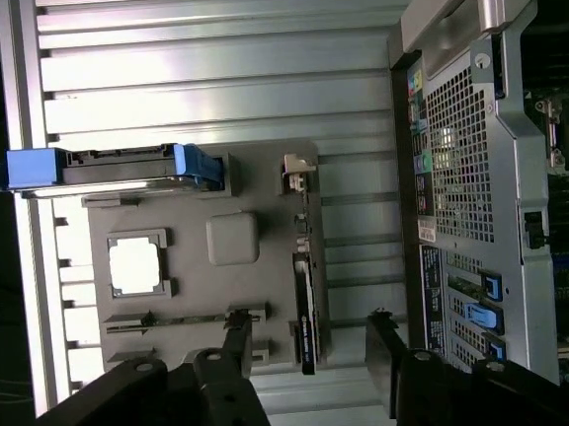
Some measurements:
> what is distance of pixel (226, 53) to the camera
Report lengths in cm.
Roughly 36.6 cm.
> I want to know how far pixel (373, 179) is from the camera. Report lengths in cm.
Pixel (373, 179) sits about 36.9 cm away.
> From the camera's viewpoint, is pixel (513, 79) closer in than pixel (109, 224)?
yes
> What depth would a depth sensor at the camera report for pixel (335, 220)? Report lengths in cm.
37.1 cm.
